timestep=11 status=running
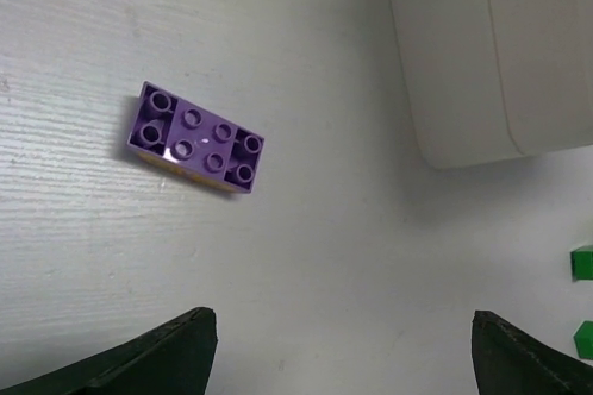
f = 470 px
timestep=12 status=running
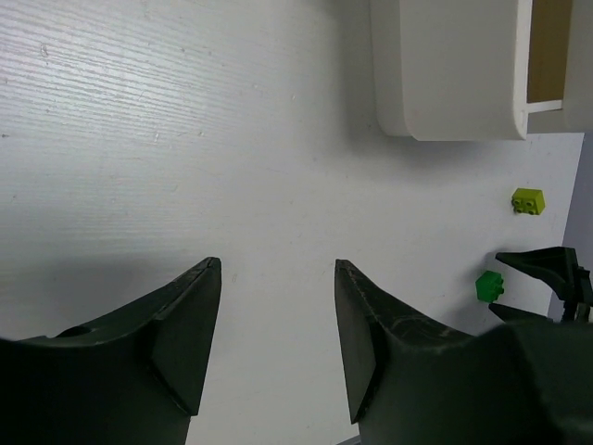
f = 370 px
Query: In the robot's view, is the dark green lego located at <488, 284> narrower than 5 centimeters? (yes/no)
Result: yes
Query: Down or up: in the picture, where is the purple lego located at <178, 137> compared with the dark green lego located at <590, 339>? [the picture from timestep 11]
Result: up
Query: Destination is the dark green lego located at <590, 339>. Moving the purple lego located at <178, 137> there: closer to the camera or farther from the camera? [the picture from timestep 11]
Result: farther
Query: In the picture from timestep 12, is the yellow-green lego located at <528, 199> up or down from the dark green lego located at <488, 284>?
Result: up
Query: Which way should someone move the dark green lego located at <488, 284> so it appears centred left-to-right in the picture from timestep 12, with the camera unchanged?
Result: left
